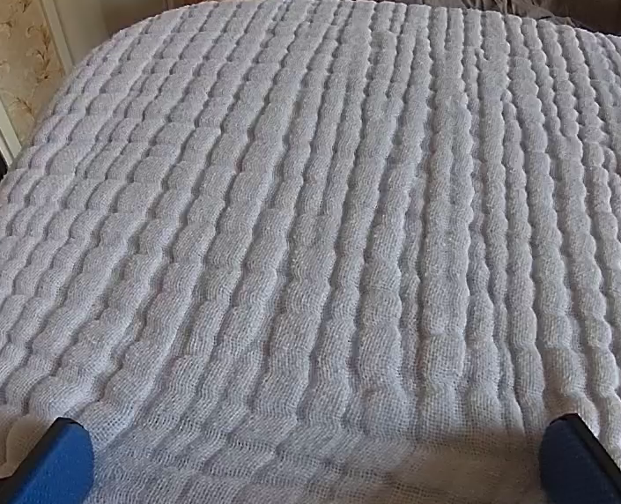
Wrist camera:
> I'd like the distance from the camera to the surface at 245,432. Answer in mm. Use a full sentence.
In this image, the depth of the surface at 245,432 is roughly 112 mm.
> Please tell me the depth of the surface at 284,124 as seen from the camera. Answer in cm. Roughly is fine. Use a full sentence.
The camera sees the surface at 284,124 at a depth of 18 cm.
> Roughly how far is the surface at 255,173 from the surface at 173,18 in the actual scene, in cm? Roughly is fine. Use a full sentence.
A straight line from the surface at 255,173 to the surface at 173,18 would be 12 cm long.
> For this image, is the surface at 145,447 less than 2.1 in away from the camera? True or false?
False
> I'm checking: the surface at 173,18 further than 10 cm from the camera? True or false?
True
